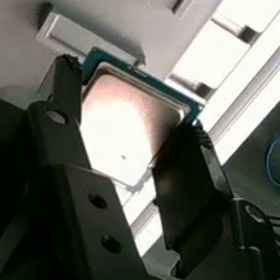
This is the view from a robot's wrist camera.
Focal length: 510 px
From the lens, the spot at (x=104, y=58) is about 0.141 m away.
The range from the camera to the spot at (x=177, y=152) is 0.154 m.
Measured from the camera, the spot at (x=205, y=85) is 0.302 m away.
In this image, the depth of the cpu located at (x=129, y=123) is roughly 0.151 m.
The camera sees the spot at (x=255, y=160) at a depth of 1.365 m.
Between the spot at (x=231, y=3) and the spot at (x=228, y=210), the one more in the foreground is the spot at (x=228, y=210).
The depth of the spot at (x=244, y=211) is 0.122 m.
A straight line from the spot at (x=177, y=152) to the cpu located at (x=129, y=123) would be 0.017 m long.
